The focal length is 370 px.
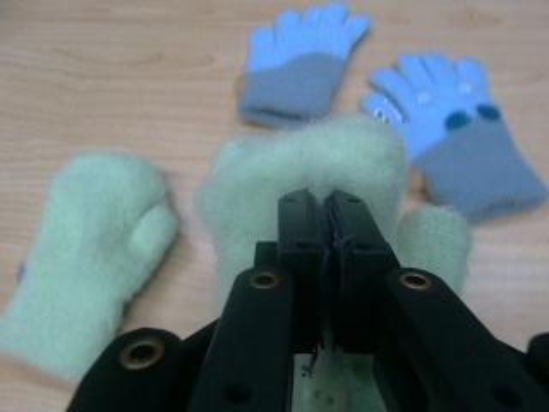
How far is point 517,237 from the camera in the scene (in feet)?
0.62

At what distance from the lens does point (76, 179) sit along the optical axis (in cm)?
20.0

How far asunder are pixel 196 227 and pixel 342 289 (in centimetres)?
14.3

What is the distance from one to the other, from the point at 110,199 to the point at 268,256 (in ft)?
0.43

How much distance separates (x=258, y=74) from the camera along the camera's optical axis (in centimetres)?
25.4

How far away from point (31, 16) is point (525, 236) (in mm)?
427

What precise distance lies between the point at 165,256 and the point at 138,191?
0.123ft

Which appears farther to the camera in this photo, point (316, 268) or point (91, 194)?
point (91, 194)

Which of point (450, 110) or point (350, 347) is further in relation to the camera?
point (450, 110)

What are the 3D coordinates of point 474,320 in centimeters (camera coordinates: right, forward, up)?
(3.3, 6.0, -1.9)

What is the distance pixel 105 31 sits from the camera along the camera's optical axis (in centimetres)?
31.8

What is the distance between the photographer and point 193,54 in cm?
29.2

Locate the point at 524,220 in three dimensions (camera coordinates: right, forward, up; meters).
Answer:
(0.131, 0.192, -0.008)

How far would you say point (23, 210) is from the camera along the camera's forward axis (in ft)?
0.74

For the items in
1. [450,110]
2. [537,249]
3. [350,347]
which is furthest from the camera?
[450,110]

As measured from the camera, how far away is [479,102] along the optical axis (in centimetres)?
22.1

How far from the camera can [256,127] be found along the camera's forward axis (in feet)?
0.80

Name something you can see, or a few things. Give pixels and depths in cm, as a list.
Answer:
- cuff [340,387]: 7.8 cm
